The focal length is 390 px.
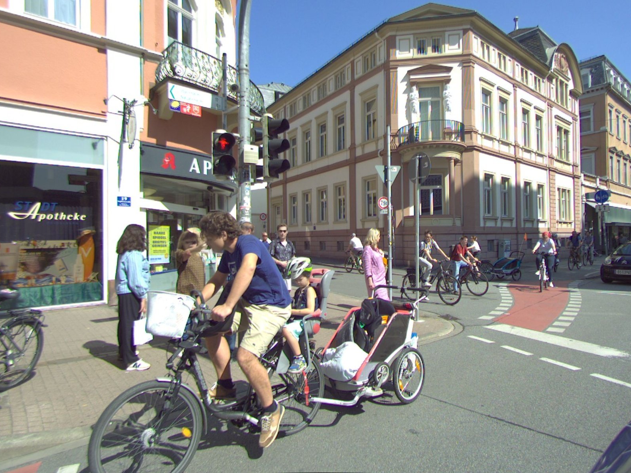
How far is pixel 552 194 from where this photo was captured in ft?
83.4

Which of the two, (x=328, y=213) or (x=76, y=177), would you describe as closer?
(x=76, y=177)

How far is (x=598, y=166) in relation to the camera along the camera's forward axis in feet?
114

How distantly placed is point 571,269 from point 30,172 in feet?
65.4

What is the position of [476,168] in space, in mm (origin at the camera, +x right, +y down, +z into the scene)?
(7919, -3205, 19077)

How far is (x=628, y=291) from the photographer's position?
10.9 metres

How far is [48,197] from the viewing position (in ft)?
28.8

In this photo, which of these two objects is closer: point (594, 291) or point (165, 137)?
point (165, 137)

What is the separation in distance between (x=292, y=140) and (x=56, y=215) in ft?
19.4

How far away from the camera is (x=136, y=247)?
15.8 ft

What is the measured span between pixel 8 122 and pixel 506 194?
21904 millimetres

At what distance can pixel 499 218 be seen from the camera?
67.7 feet

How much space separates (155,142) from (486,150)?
1658cm

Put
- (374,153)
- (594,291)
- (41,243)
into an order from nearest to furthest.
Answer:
(41,243), (594,291), (374,153)

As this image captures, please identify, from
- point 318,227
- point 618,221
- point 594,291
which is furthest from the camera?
point 618,221

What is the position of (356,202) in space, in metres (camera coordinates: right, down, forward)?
(2.36, -1.86, 22.50)

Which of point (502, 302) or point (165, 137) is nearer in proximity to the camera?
point (502, 302)

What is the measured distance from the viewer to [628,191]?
3792 cm

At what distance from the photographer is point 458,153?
18593mm

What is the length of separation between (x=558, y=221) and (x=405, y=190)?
529 inches

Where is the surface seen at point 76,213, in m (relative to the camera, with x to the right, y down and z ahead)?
(-5.48, -0.51, 9.10)

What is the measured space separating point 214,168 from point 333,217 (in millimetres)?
19785

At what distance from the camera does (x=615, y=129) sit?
35.8 metres
